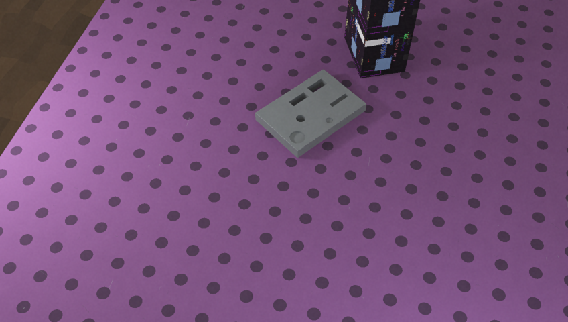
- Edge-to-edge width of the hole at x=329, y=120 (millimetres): 12 mm
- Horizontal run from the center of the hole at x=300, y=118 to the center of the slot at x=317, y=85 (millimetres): 82 mm
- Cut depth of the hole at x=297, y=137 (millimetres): 4 mm
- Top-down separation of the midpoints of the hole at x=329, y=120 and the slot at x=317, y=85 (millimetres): 82 mm
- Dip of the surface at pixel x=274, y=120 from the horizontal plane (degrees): 0°
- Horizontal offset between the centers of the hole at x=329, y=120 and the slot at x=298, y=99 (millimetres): 70 mm
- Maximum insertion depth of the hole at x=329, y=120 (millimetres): 3 mm
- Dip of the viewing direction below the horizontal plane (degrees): 53°
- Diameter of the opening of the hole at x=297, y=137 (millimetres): 26 mm
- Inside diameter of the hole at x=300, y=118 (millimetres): 16 mm
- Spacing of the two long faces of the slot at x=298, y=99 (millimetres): 13 mm
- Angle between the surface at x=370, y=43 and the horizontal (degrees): 90°
